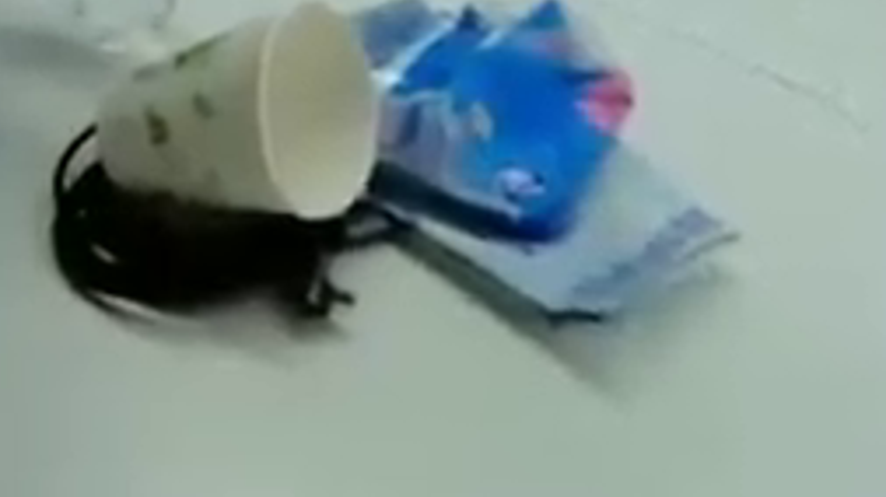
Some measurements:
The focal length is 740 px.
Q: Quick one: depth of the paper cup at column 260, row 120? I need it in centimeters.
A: approx. 21.0 centimeters
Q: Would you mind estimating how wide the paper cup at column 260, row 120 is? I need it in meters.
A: approx. 0.057 meters
